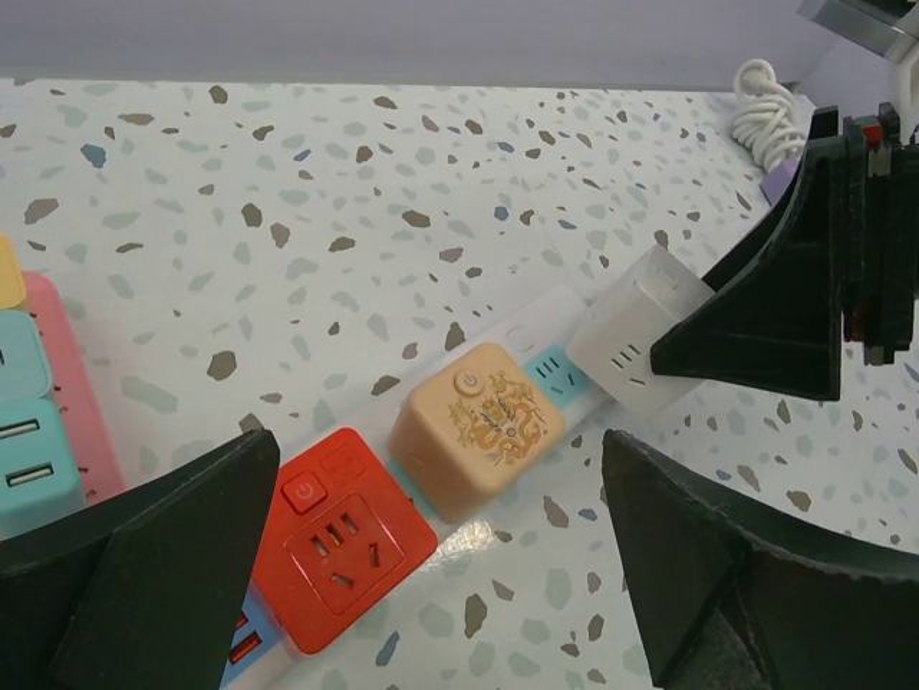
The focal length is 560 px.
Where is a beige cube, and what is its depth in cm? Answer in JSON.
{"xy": [474, 427], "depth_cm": 23.5}
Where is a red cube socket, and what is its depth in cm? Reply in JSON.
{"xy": [342, 538], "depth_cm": 19.6}
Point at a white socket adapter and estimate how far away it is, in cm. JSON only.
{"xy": [658, 291], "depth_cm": 26.9}
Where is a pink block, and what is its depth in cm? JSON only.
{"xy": [101, 470], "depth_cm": 23.8}
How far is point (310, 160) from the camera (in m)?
0.41
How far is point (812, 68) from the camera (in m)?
0.74
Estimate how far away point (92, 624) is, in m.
0.07
